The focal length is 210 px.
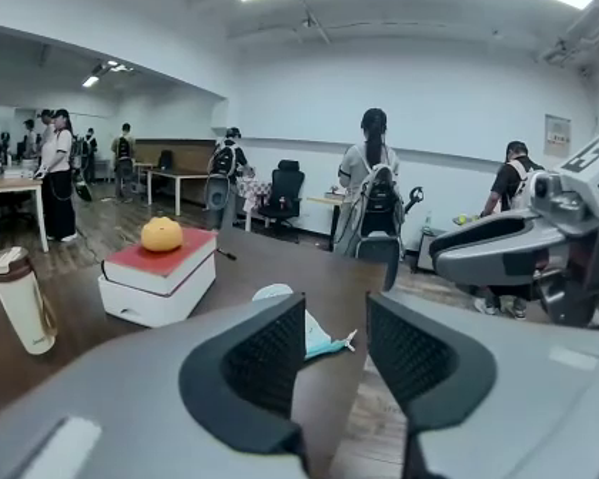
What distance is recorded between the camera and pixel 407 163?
2523mm

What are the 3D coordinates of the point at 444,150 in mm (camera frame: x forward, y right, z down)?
(2232, 1891, -1119)

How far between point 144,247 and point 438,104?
322.7 cm

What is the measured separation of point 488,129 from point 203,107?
4.82 metres

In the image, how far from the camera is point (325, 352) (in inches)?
16.70

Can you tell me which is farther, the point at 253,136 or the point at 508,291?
the point at 253,136

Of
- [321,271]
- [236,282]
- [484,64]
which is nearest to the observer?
[236,282]

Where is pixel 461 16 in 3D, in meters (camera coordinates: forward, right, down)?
(1.221, 1.891, -2.647)

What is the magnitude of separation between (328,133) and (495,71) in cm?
262.3

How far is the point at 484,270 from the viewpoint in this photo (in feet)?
0.40

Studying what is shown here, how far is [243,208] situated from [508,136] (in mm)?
4131

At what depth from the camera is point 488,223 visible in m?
0.16

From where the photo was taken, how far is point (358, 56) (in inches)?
89.50

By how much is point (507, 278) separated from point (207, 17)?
4209 mm

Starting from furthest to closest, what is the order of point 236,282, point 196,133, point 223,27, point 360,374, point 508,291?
point 196,133, point 223,27, point 236,282, point 360,374, point 508,291

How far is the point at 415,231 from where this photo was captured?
8.913 ft

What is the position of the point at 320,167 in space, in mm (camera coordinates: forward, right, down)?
(3066, 292, -1072)

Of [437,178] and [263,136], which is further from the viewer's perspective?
[263,136]

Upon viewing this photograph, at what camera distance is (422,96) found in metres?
2.12

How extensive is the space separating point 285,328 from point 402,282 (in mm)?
2370

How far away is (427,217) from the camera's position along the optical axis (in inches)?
95.08

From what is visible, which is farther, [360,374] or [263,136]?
[263,136]

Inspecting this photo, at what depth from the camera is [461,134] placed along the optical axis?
2.07 metres
